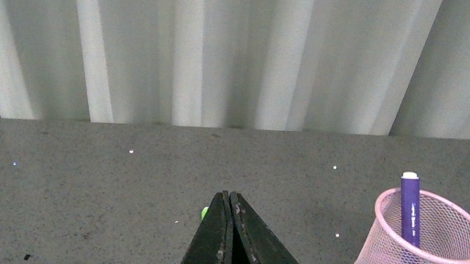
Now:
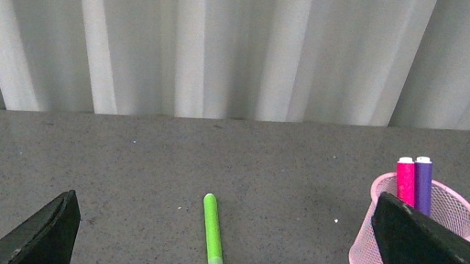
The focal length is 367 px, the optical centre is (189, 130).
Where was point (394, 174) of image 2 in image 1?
[398, 190]
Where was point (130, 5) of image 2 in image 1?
[127, 12]
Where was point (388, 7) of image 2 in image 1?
[390, 16]
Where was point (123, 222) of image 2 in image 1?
[118, 237]
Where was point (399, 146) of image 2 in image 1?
[401, 156]
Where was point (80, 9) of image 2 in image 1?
[75, 16]
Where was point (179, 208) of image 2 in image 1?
[176, 222]
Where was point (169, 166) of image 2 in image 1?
[166, 177]
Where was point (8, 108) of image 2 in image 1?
[2, 116]
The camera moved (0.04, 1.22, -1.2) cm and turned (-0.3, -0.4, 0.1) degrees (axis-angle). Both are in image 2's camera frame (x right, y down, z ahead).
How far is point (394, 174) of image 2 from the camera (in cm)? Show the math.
Match in image 1: (398, 190)
Lens distortion: small
With the camera's turn undone = (398, 190) rotated by (0.3, 0.4, -0.1) degrees = (401, 188)
Disparity in y = 188 - 174 = 14 px
Pixels from centre = 188 - 130 = 58 px
Depth = (focal length * move down - pixels from centre * move ahead) / disparity = (367 * 1.22 - 58 * (-1.2)) / 14 = (447.74 - (-69.6)) / 14 = 517.34 / 14 = 37.0 cm
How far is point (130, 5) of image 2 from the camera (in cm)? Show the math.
Match in image 1: (127, 12)
Lens distortion: small
With the camera's turn undone = (127, 12) rotated by (0.3, 0.4, -0.1) degrees = (129, 10)
Disparity in y = 10 - 5 = 5 px, too small to triangulate
Estimated depth: about 56.9 cm
